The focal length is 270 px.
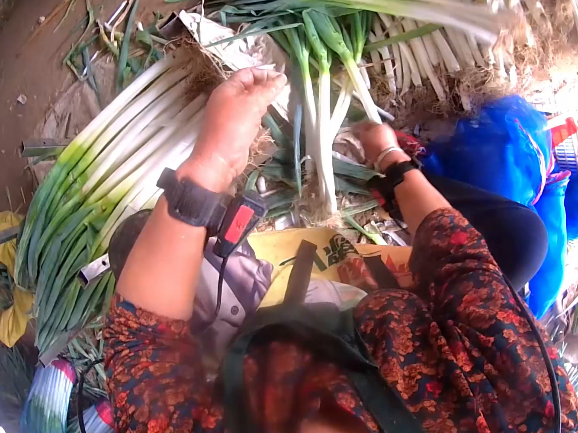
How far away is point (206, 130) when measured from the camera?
227 mm

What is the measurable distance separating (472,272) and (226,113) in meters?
0.305

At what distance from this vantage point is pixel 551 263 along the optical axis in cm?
47.1

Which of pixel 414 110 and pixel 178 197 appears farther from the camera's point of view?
pixel 414 110

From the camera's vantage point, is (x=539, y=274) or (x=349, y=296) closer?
(x=349, y=296)

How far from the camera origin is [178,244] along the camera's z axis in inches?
9.24

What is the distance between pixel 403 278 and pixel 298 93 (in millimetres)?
508

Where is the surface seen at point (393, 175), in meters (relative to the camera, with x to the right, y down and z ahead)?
(0.172, -0.070, 0.413)

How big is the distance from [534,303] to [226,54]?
1156 millimetres

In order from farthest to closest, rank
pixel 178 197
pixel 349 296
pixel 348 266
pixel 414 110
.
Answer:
pixel 414 110, pixel 348 266, pixel 349 296, pixel 178 197

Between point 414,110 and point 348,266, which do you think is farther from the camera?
point 414,110

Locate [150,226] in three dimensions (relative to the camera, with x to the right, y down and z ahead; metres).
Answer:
(-0.135, 0.009, 0.234)

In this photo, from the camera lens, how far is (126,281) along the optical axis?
0.739ft

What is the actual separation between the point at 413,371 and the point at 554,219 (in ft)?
2.348

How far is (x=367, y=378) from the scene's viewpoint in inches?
7.13

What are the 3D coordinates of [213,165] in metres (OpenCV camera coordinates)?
(-0.068, -0.045, 0.228)

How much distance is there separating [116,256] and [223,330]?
16.6 centimetres

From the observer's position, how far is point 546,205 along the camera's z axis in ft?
1.579

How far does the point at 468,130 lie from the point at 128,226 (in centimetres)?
81.1

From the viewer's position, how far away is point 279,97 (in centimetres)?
64.2

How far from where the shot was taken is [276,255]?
479 mm

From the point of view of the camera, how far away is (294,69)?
2.046 feet

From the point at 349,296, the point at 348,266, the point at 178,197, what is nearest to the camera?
the point at 178,197
